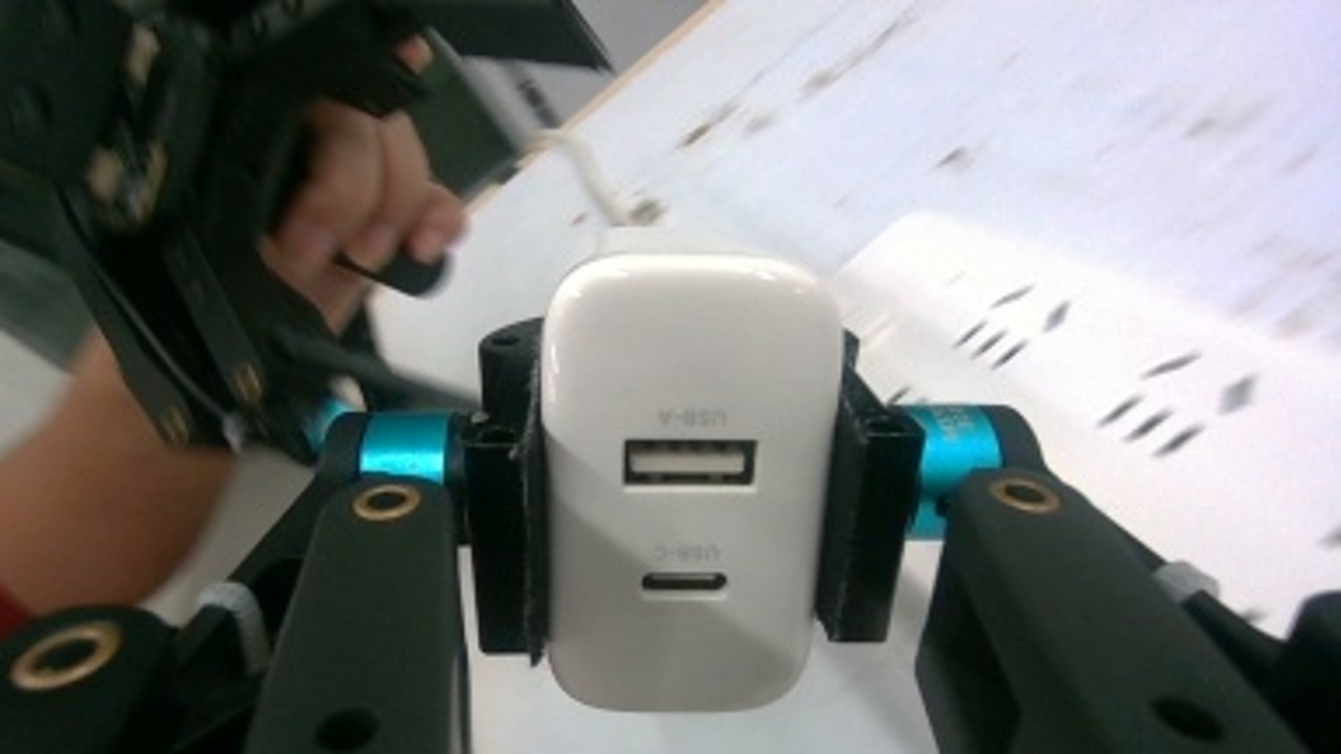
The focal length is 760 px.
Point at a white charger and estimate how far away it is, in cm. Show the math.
Position in the image: (689, 361)
Edge pixels: (550, 471), (825, 471)
Span in the image = 825 - 550 = 275 px
True span ≈ 3.4 cm
Depth = focal length · true span / span in the image = 760 · 3.4 / 275 = 9.4 cm
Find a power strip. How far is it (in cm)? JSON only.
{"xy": [1178, 406], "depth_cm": 15.2}
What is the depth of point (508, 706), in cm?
24.1
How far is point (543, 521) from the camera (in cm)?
9.4
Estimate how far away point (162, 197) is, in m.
0.166
